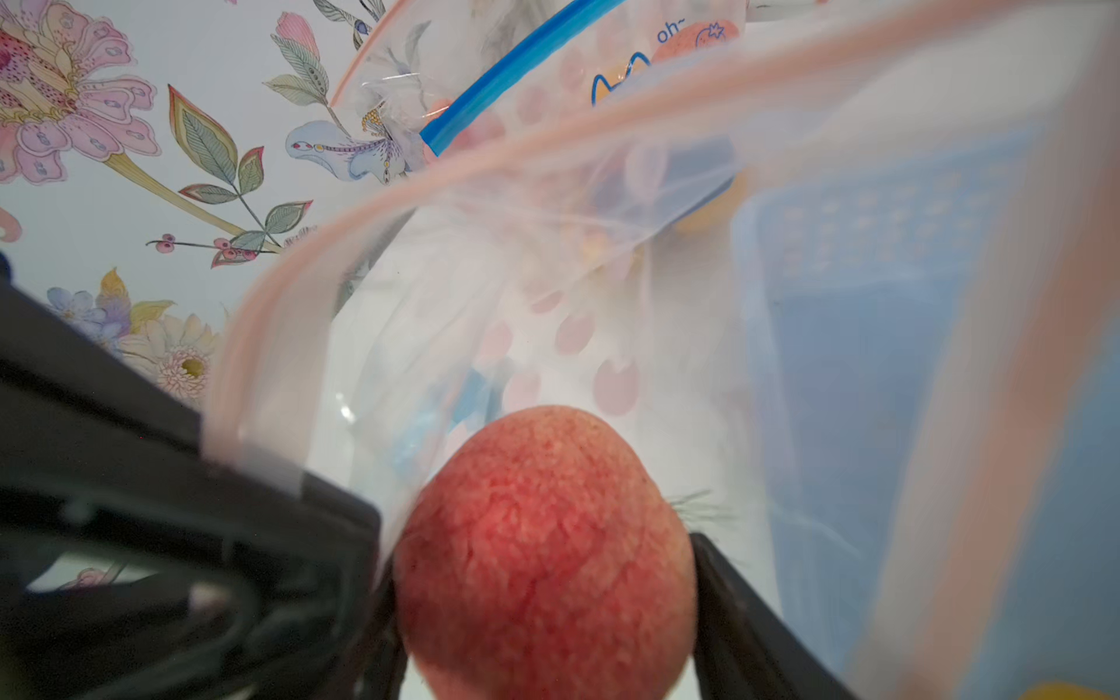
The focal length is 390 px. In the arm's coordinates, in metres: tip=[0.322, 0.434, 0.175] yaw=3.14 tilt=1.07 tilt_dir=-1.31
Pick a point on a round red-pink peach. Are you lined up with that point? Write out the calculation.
Round red-pink peach: pixel (546, 546)
Going straight down, the gripper lands at: (549, 558)
Offset right in the image ~ 0.012 m
Offset up in the image ~ 0.000 m
Image right, in the arm's axes = (cos(yaw), sin(yaw)) = (cos(3.14), sin(3.14)) = (-1.000, 0.002)
Image up, in the arm's axes = (-sin(yaw), cos(yaw)) = (-0.002, -1.000)
Move = offset right * image right + offset up * image up = 0.012 * (-1.000, 0.002) + 0.000 * (-0.002, -1.000) = (-0.012, 0.000) m
New position = tip + move = (0.322, 0.434) + (-0.012, 0.000) = (0.310, 0.434) m
Length of the move = sqrt((-0.012)**2 + 0.000**2) = 0.012 m
Lined up (within 0.02 m)? 0.012 < 0.02, so yes
